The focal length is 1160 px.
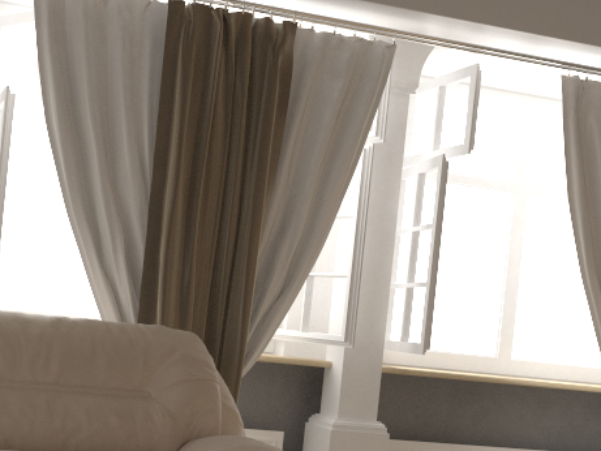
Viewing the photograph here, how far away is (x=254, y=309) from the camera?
15.9 feet

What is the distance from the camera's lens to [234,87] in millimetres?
4792

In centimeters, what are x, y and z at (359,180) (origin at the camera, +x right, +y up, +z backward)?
(26, 20, -524)

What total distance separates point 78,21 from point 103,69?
0.69 feet

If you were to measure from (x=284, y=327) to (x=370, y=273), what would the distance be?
0.54m

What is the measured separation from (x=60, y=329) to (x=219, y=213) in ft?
3.56

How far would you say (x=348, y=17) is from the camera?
5146 millimetres

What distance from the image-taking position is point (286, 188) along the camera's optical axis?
493cm

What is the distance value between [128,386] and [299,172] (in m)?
1.48

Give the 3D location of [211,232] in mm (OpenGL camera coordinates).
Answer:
(-363, -29, -4728)

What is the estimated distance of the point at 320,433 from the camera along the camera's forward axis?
537 cm

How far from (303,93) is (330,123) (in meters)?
0.17

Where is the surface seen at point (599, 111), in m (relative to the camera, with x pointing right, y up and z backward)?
(1.35, 0.51, -5.49)

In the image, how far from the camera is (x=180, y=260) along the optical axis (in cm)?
461

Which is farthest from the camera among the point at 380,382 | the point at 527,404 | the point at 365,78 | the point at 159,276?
the point at 527,404

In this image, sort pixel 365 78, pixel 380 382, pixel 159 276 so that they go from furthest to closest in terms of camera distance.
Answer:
pixel 380 382 > pixel 365 78 > pixel 159 276

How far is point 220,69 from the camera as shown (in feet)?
15.6

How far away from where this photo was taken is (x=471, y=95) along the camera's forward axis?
5454 millimetres

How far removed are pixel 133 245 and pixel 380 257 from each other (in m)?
1.30

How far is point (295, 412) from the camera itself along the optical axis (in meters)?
5.65

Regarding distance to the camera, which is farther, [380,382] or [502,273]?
[502,273]

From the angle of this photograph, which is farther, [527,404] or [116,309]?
[527,404]
